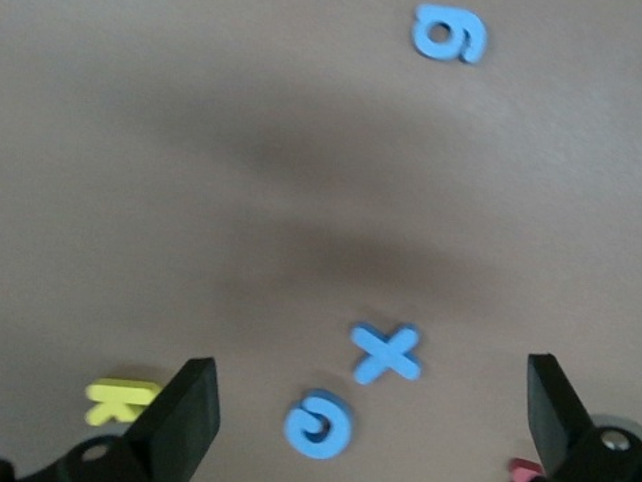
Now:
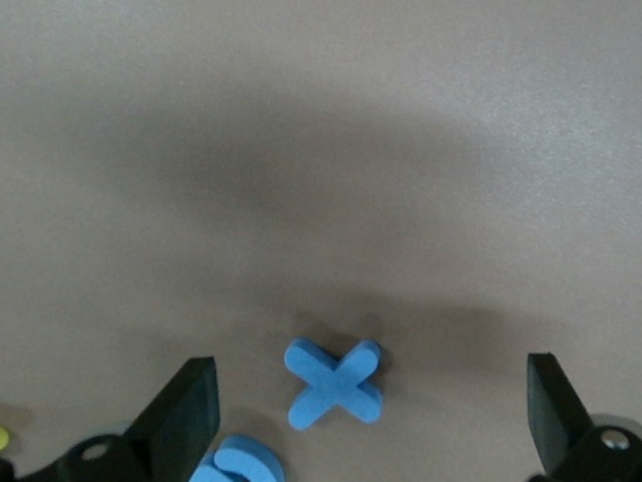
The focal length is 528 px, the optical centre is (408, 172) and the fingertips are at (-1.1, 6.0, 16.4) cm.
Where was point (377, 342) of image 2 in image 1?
[416, 324]
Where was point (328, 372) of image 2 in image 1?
[382, 345]
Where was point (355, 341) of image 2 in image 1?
[400, 324]
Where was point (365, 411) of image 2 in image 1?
[408, 372]
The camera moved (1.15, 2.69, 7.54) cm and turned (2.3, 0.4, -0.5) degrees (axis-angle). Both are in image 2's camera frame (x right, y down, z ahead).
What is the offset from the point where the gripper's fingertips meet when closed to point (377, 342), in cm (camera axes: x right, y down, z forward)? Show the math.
Same point in image 1: (416, 324)
Lens distortion: small
With the camera's turn undone = (416, 324) rotated by (-2.3, -0.4, 0.5) degrees = (411, 347)
Parallax in x = 411 - 377 = 34 px
Pixels from centre = 411 - 408 = 3 px
Depth = (focal length · move right - pixels from centre · move ahead) / parallax = (528 · 1.15 - 3 · 7.54) / 34 = (607.2 - 22.62) / 34 = 584.58 / 34 = 17.2 cm
Right of the camera = (x - centre x) · depth / focal length = (377 - 408) · 17.2 / 528 = -1.0 cm
Down from the camera = (y - centre y) · depth / focal length = (342 - 172) · 17.2 / 528 = 5.5 cm
From the fingertips = (right, down, depth) - fingertips = (-1.0, 5.5, 17.2) - (-1.1, 6.0, 16.4) = (0.1, -0.5, 0.8) cm
Between the fingers? maybe
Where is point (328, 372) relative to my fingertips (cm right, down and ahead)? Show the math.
Same point in image 1: (382, 345)
Lens distortion: small
With the camera's turn undone = (382, 345) rotated by (-2.3, -0.4, 0.5) degrees = (376, 369)
Parallax in x = 376 - 328 = 48 px
Pixels from centre = 376 - 408 = -32 px
Depth = (focal length · move right - pixels from centre · move ahead) / parallax = (528 · 1.15 - (-32) · 7.54) / 48 = (607.2 - (-241.28)) / 48 = 848.48 / 48 = 17.7 cm
Right of the camera = (x - centre x) · depth / focal length = (328 - 408) · 17.7 / 528 = -2.7 cm
Down from the camera = (y - centre y) · depth / focal length = (372 - 172) · 17.7 / 528 = 6.7 cm
From the fingertips = (right, down, depth) - fingertips = (-2.7, 6.7, 17.7) - (-1.1, 6.0, 16.4) = (-1.6, 0.7, 1.3) cm
Between the fingers? maybe
